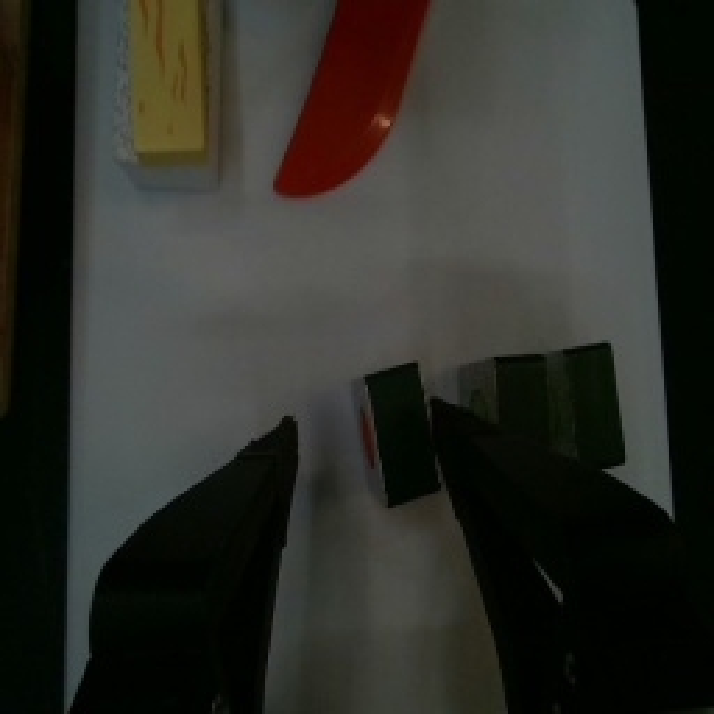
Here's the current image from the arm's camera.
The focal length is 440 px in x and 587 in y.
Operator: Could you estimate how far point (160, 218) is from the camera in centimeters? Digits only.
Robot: 18.7
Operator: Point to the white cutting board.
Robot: (252, 308)
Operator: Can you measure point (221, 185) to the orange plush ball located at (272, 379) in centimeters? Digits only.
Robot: No orange plush ball visible.
